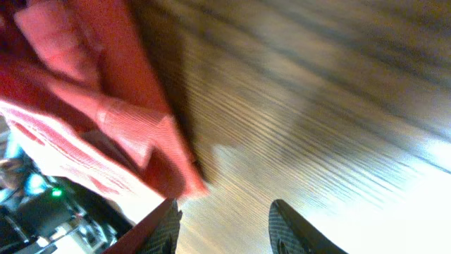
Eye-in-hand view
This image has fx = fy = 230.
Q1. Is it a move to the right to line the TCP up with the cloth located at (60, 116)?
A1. Nope

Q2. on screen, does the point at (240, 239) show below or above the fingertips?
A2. In the image, the point at (240, 239) is below the fingertips.

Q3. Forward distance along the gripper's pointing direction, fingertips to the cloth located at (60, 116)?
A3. 0.043 meters in the pointing direction.

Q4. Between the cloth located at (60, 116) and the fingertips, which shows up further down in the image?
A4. In the image, the fingertips appear further down.

